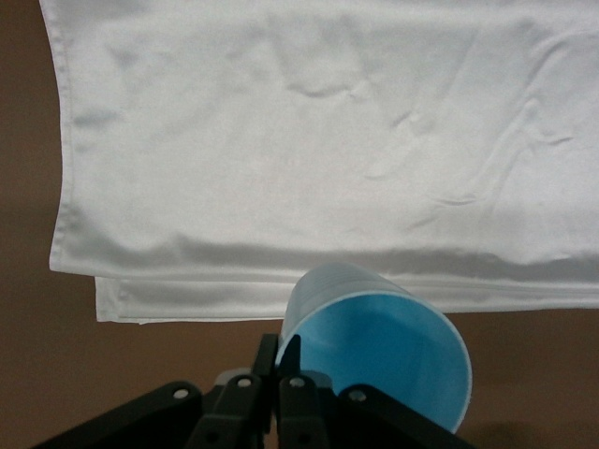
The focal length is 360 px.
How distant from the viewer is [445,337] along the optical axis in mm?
156

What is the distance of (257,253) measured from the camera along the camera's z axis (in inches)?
14.72

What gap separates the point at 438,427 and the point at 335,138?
31.0 cm

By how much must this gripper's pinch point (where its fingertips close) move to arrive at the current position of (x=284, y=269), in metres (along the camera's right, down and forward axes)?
(-0.009, -0.019, 0.211)

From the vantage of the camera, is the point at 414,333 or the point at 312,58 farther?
the point at 312,58

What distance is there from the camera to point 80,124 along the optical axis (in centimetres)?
35.9

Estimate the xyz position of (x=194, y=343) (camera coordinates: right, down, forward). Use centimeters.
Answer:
(-11.6, 12.4, 38.7)

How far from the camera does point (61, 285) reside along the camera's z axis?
1.234ft

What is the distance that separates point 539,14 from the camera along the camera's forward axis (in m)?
0.364

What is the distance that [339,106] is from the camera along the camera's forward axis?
0.367 meters

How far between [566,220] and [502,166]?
92 mm

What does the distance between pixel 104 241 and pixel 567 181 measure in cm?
48.6

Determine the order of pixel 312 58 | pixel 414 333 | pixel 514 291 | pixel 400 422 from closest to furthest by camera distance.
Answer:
pixel 400 422 → pixel 414 333 → pixel 312 58 → pixel 514 291

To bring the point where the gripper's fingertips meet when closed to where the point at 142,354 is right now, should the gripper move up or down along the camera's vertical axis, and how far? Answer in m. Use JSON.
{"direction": "down", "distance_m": 0.073}

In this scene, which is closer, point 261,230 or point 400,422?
point 400,422

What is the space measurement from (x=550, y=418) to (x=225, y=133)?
1.583 ft

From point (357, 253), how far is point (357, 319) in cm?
16.8

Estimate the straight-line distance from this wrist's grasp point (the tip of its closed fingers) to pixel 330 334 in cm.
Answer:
5.8

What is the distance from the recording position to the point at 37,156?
0.362 metres

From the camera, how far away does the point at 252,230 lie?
1.224 feet

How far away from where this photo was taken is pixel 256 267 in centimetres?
37.4

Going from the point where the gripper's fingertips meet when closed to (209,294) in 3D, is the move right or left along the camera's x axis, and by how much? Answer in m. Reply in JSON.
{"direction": "left", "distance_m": 0.086}

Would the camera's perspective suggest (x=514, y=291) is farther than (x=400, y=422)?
Yes

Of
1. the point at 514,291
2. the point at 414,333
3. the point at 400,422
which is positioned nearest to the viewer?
the point at 400,422

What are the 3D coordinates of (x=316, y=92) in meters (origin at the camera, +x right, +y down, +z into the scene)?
(0.015, -0.137, 0.365)

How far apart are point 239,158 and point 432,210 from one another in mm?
208

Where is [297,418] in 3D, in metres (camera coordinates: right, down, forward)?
(-0.001, 0.049, 0.093)
